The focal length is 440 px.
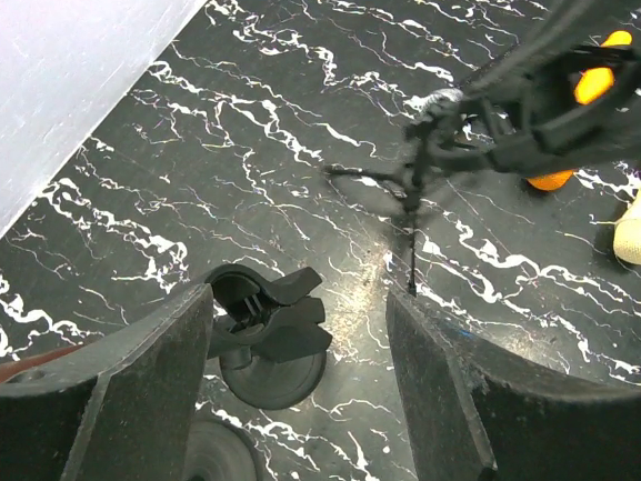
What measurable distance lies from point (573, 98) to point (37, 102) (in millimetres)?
530

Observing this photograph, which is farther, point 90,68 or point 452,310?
point 90,68

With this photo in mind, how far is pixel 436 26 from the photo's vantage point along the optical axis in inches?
23.17

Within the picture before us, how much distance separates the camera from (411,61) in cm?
57.1

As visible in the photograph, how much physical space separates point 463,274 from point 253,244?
233 mm

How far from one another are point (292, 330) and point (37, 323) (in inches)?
15.06

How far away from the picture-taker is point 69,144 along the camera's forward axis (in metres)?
0.55

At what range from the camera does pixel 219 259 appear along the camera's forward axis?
0.49 m

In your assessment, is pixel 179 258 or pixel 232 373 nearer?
pixel 232 373

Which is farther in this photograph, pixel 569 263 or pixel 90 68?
pixel 90 68

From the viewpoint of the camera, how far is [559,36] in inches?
6.99

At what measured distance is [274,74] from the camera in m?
0.58

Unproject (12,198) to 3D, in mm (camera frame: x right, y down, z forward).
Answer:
(-374, -51, 509)

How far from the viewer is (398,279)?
47.3 centimetres

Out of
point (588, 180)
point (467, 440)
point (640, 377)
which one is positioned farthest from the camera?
point (588, 180)

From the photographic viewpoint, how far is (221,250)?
1.625 ft

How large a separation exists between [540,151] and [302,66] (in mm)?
443

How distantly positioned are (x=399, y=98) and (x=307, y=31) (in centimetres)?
16.7

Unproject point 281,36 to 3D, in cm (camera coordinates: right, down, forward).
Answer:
(-5.4, -28.2, 59.9)

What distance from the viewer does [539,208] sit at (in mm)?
492

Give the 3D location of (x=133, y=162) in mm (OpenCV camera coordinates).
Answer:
(-237, -99, 542)

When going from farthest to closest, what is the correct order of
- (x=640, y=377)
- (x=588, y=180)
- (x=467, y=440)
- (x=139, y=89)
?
(x=139, y=89) > (x=588, y=180) > (x=640, y=377) > (x=467, y=440)

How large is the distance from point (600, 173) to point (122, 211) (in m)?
0.56
